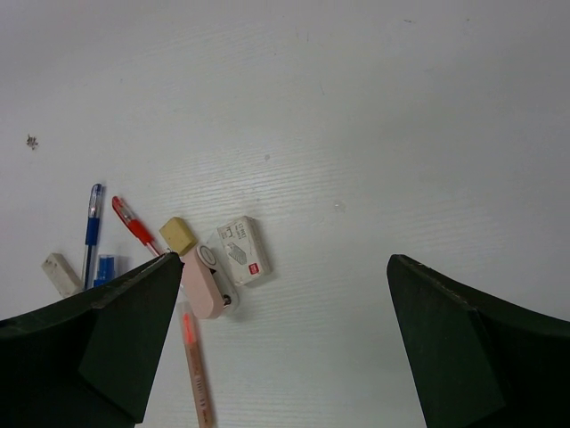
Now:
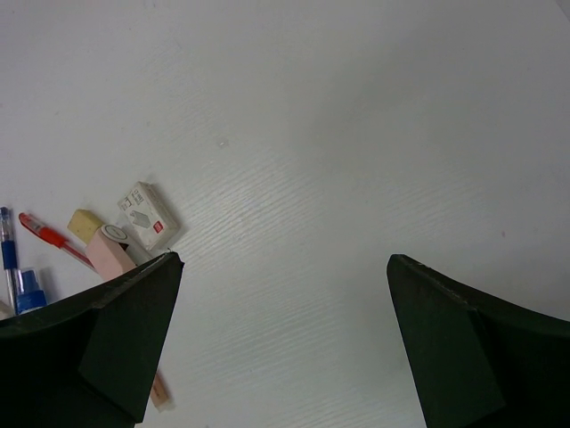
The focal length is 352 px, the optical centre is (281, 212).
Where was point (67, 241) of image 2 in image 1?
[153, 240]
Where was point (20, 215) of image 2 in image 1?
[114, 198]
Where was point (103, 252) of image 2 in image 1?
[196, 277]
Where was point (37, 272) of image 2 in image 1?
[116, 259]
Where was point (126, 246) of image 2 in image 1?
[213, 272]
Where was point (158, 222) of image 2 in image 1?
[255, 264]
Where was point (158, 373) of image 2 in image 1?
[209, 397]
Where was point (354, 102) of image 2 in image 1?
[488, 221]
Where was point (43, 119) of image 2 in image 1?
[160, 112]
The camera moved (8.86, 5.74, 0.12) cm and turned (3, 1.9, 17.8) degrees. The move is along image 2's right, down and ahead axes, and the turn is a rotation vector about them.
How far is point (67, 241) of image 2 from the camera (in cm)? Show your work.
Match in image 1: (153, 240)
Lens distortion: small
With the camera's turn undone = (153, 240) rotated by (-3, -1.9, -17.8) degrees = (157, 299)
Disparity in x = 157 - 67 = 90 px
Pixels from centre = 157 - 281 = -124 px
Depth = (focal length * move right - pixels from centre * move ahead) / disparity = (352 * 8.86 - (-124) * 0.12) / 90 = (3118.72 - (-14.88)) / 90 = 3133.6 / 90 = 34.8 cm
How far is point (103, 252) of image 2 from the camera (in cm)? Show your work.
Match in image 1: (196, 277)
Lens distortion: small
With the camera's turn undone = (196, 277) rotated by (-3, -1.9, -17.8) degrees = (210, 322)
Disparity in x = 210 - 103 = 107 px
Pixels from centre = 210 - 281 = -71 px
Depth = (focal length * move right - pixels from centre * move ahead) / disparity = (352 * 8.86 - (-71) * 0.12) / 107 = (3118.72 - (-8.52)) / 107 = 3127.24 / 107 = 29.2 cm
